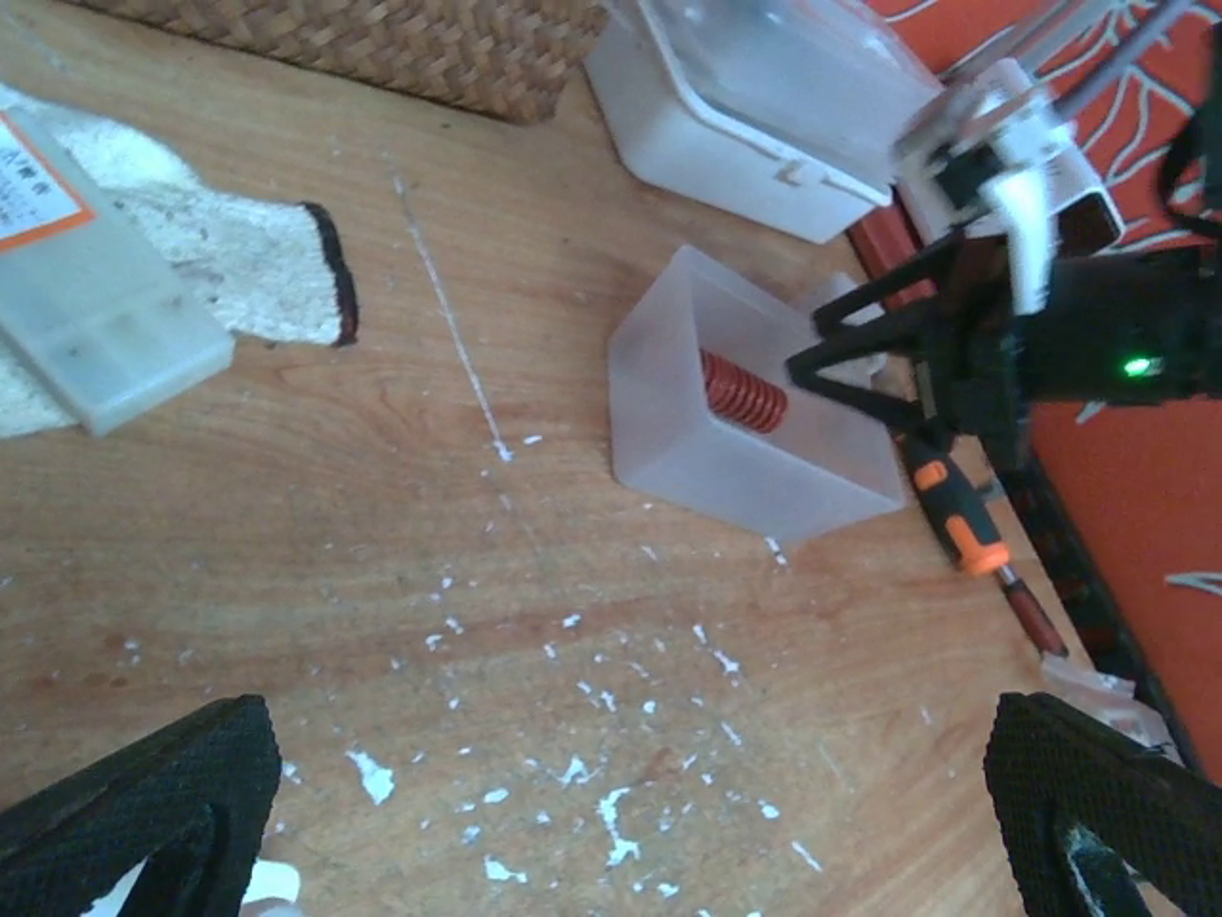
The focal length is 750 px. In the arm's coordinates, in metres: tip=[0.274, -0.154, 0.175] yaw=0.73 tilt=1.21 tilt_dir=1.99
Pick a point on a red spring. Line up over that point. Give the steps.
Red spring: at (739, 396)
Spot straight below the gripper: (271, 879)
Gap right in the image ≈ 0.179 m
Gap up in the image ≈ 0.254 m
Image right, in the arm's axes = (cos(yaw), sin(yaw)) = (cos(0.73), sin(0.73)) = (0.745, 0.667)
Image up, in the arm's axes = (-sin(yaw), cos(yaw)) = (-0.667, 0.745)
Move = gap right · image right + gap up · image up = 0.179 · (0.745, 0.667) + 0.254 · (-0.667, 0.745) = (-0.036, 0.309) m
Goal = tip + move = (0.274, -0.154) + (-0.036, 0.309) = (0.238, 0.155) m
Length of the move = √((-0.036)² + 0.309²) = 0.311 m
Already lined up (within 0.02 m)? 0.311 ≥ 0.02, so no
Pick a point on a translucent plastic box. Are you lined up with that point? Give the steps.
Translucent plastic box: at (808, 478)
Spot straight below the gripper: (271, 879)
Gap right in the image ≈ 0.180 m
Gap up in the image ≈ 0.177 m
Image right, in the arm's axes = (cos(yaw), sin(yaw)) = (cos(0.73), sin(0.73)) = (0.745, 0.667)
Image up, in the arm's axes = (-sin(yaw), cos(yaw)) = (-0.667, 0.745)
Move = gap right · image right + gap up · image up = 0.180 · (0.745, 0.667) + 0.177 · (-0.667, 0.745) = (0.016, 0.252) m
Goal = tip + move = (0.274, -0.154) + (0.016, 0.252) = (0.290, 0.098) m
Length of the move = √(0.016² + 0.252²) = 0.253 m
Lined up (within 0.02 m)? 0.253 ≥ 0.02, so no
